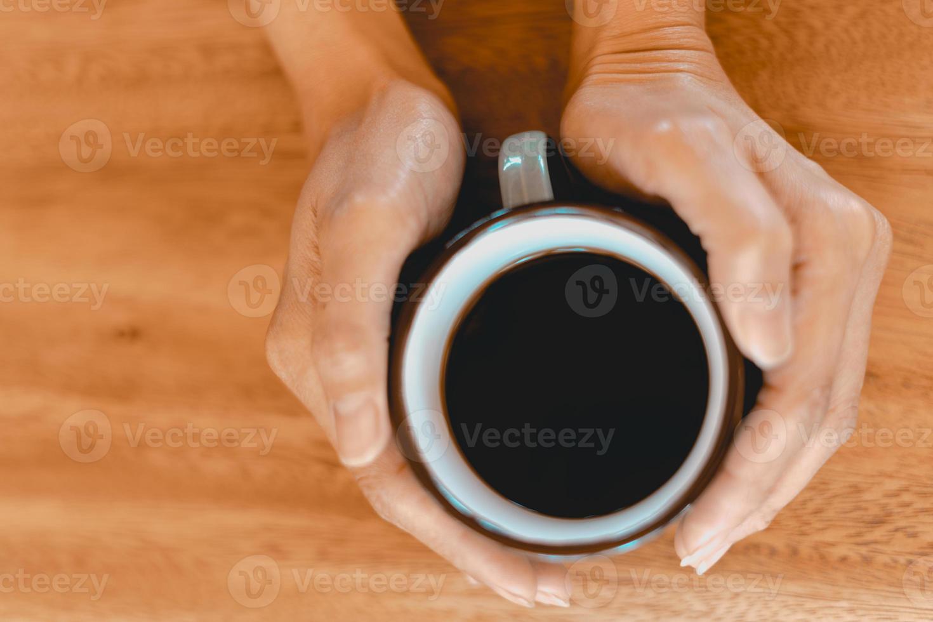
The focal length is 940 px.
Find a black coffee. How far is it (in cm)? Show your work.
Location: (577, 384)
Edge pixels: (515, 502), (636, 266)
Apparent size = √((636 - 515)² + (502 - 266)²) = 265 px
True size ≈ 7.1 cm
Depth = focal length × true size / apparent size = 940 × 7.1 / 265 = 25.2 cm
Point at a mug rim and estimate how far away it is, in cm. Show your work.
Location: (666, 502)
Edge pixels: (400, 310), (722, 458)
Apparent size = √((722 - 400)² + (458 - 310)²) = 354 px
True size ≈ 8.2 cm
Depth = focal length × true size / apparent size = 940 × 8.2 / 354 = 21.8 cm
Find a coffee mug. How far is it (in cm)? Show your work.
Location: (565, 370)
Edge pixels: (508, 139), (609, 549)
Apparent size = √((609 - 508)² + (549 - 139)²) = 422 px
True size ≈ 10.9 cm
Depth = focal length × true size / apparent size = 940 × 10.9 / 422 = 24.3 cm
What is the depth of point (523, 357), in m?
0.26
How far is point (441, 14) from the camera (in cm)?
30.3
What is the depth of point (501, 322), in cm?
25.7
